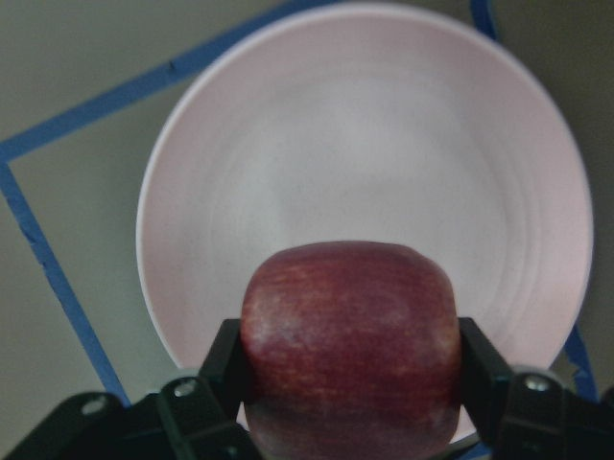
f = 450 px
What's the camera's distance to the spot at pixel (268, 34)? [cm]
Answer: Roughly 17.4 cm.
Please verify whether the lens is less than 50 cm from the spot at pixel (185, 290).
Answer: Yes.
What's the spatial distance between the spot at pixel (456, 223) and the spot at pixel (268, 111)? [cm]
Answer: Roughly 10.0 cm.
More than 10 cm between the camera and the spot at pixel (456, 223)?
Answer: Yes.
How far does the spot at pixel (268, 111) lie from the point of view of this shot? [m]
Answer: Roughly 0.196 m.
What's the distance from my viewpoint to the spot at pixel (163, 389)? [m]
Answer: Roughly 0.106 m.
